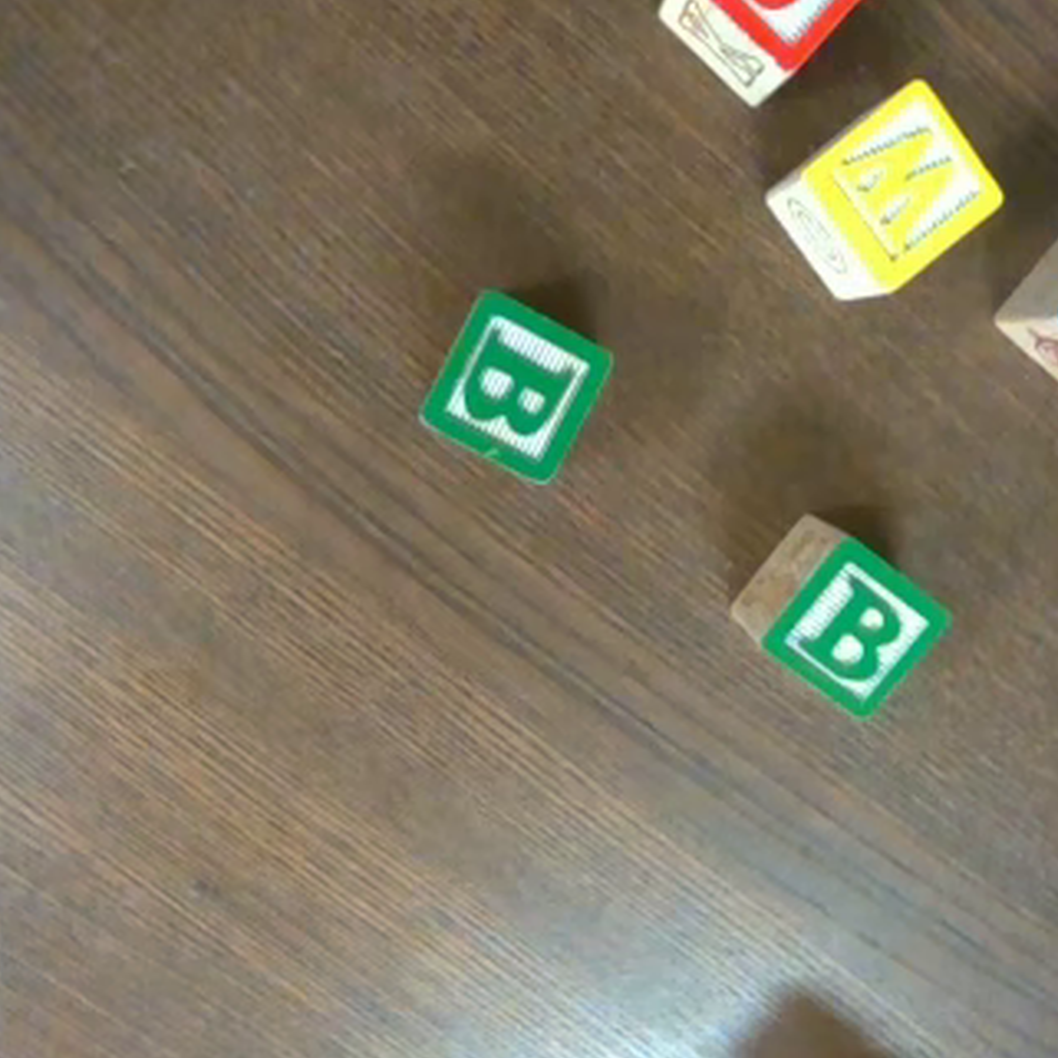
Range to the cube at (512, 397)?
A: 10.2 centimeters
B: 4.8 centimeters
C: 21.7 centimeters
C

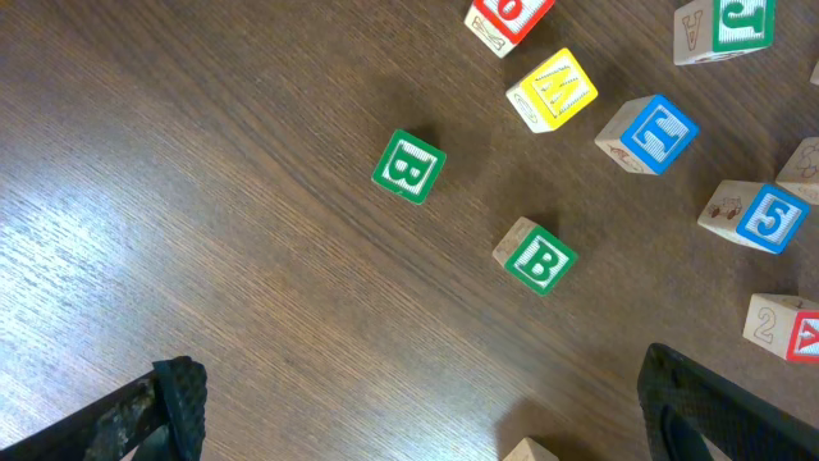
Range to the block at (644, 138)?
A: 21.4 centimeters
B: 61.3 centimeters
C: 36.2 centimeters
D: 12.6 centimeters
A

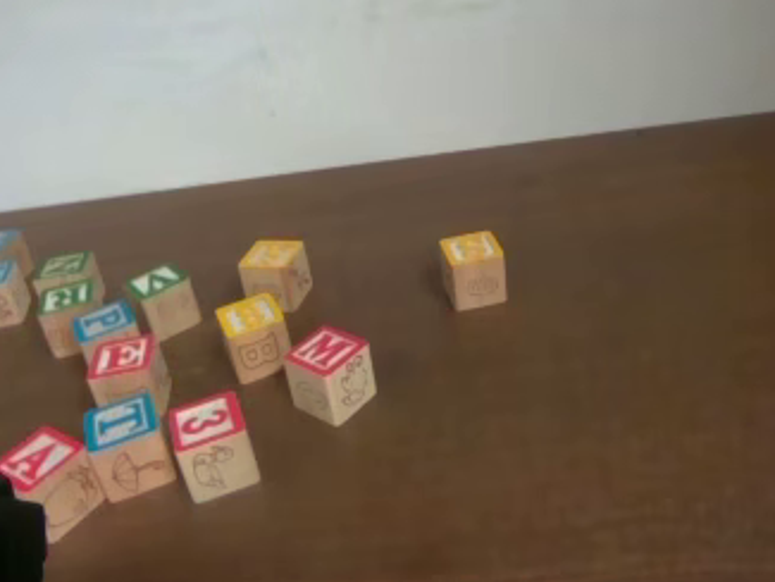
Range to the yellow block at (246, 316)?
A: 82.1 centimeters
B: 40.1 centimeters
B

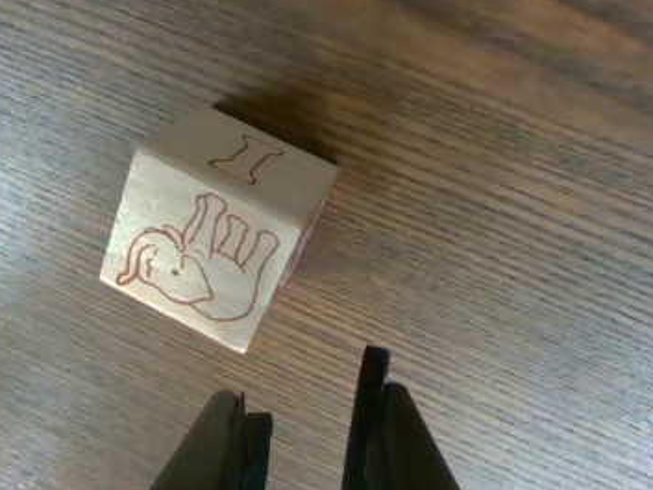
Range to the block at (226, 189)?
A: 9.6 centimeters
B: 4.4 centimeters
A

